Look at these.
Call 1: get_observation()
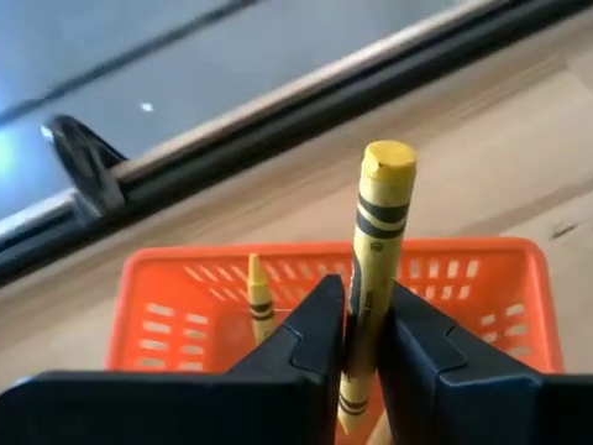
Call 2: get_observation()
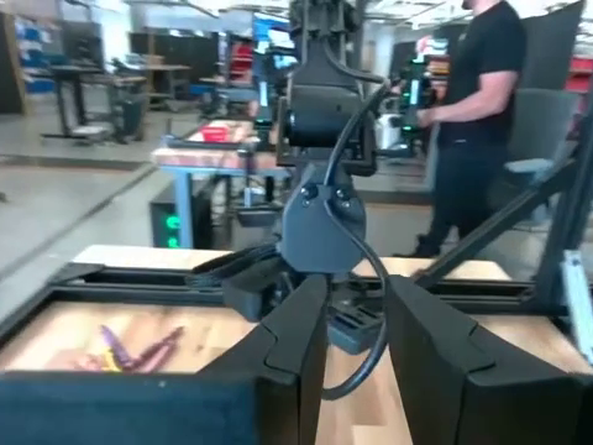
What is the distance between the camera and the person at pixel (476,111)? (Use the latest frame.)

143.0 cm.

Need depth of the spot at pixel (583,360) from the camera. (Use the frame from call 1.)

15.7 cm.

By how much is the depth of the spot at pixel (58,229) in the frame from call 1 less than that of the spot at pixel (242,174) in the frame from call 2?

140.8 cm.

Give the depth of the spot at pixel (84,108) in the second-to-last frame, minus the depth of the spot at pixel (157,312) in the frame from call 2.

100.2 cm.

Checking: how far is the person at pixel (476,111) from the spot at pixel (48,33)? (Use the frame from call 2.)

557.6 cm.

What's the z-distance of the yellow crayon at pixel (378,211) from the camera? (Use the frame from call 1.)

6.6 cm.

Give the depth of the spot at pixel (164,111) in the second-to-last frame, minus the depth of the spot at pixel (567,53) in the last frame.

-135.0 cm.

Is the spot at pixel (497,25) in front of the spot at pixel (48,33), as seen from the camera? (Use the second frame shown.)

Yes.

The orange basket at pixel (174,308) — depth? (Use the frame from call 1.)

17.5 cm.

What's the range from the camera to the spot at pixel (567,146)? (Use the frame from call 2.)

50.9 cm.

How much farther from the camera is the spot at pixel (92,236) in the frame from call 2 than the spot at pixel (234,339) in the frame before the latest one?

269.2 cm.

